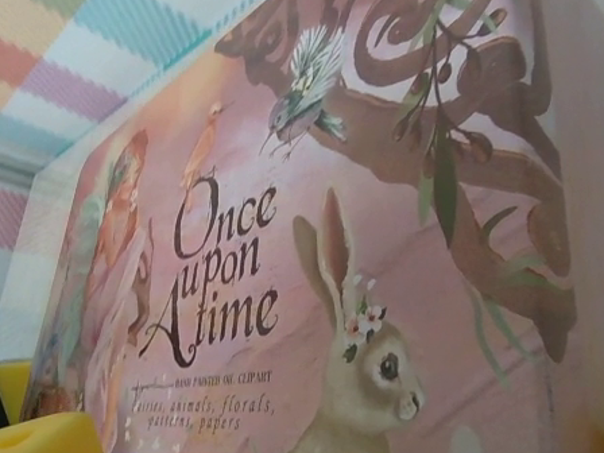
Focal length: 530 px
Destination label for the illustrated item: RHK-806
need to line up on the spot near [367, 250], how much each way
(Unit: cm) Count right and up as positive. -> [0.2, 2.4]
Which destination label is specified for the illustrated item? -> The specified destination label is RHK-806.
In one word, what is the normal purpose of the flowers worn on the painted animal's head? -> Decoration
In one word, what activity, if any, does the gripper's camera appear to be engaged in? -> Viewing
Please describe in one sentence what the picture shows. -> The picture shows a tilted, close view of a pink illustrated panel with the title "Once upon A time", a rabbit, a bird and a branch, with yellow parts at the lower left edge and a striped pastel surface above.
